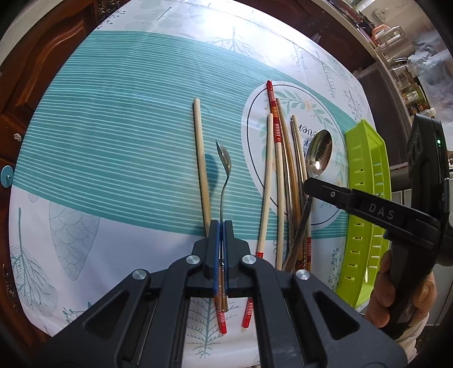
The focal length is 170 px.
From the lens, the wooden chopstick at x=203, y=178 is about 0.148 metres away.
